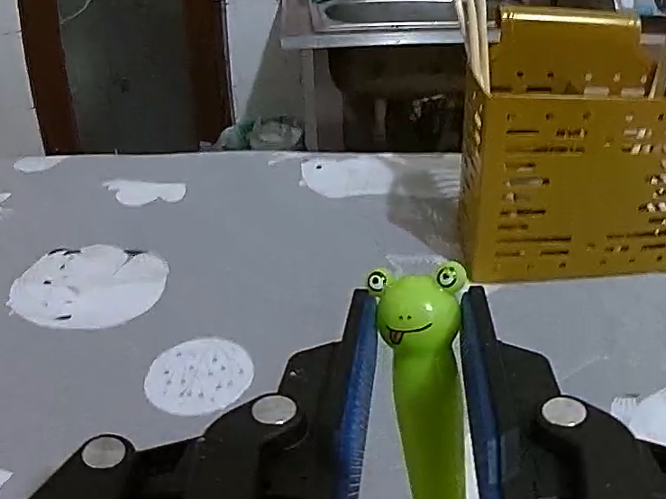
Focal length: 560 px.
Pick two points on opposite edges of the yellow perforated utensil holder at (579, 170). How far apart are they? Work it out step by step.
Actual size ≈ 18.3 cm
Edges: (579, 277), (593, 12)
Apparent size = √((593 - 579)² + (277 - 12)²) = 265 px
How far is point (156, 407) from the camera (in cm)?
24.6
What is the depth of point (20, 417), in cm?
21.9
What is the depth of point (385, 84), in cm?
115.3
